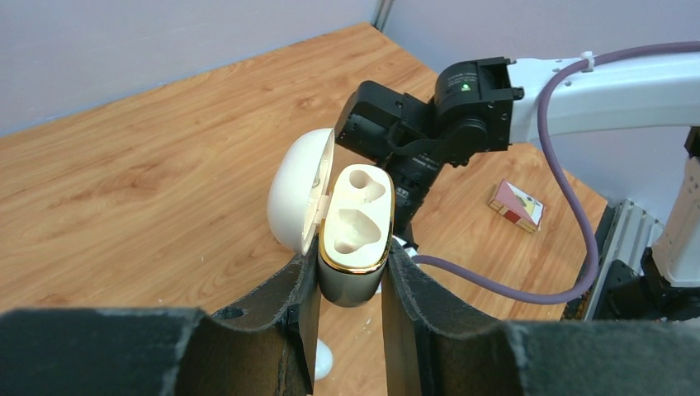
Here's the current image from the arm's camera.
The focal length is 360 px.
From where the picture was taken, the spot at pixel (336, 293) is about 11.2 cm away.
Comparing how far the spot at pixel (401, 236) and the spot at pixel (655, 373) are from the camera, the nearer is the spot at pixel (655, 373).
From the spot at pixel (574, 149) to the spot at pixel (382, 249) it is 85.0 cm.
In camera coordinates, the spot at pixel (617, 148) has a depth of 74.4 cm.
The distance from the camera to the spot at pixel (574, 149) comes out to 79.6 cm.
